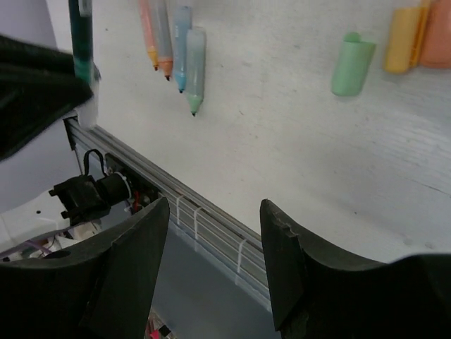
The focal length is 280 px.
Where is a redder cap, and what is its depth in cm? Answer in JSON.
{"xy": [438, 32], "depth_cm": 16.4}
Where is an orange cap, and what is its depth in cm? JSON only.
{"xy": [403, 30], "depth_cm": 17.3}
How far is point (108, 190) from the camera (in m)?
0.553
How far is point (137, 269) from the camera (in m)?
0.098
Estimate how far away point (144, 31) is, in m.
0.366
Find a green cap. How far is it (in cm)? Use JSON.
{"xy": [351, 65], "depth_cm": 20.3}
